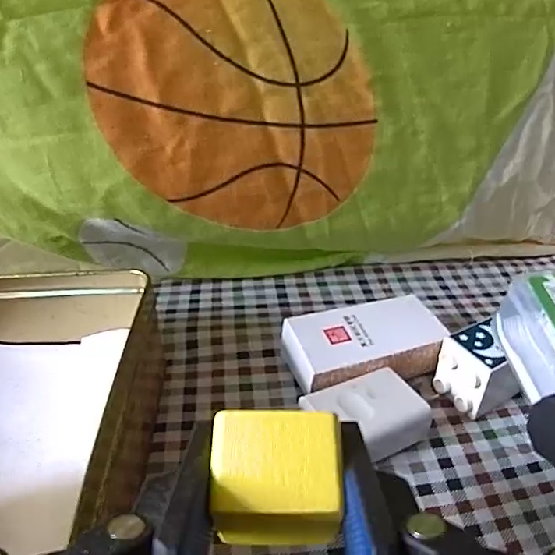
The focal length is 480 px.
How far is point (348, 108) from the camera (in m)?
0.237
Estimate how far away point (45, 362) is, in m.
0.240
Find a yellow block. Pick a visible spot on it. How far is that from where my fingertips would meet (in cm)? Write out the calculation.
Where the fingertips would meet: pixel (274, 439), depth ≈ 13.1 cm
Yellow block: pixel (273, 460), depth ≈ 9.8 cm
Forward = object depth - fingertip depth = 9.8 - 13.1 = -3.3 cm
Right of the fingertips ≈ 0.0 cm
Down from the fingertips ≈ -0.4 cm
Straight-line distance = sqrt(forward^2 + right^2 + down^2) = sqrt((-3.3)^2 + 0.0^2 + (-0.4)^2) = 3.3 cm
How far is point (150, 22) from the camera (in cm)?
19.2
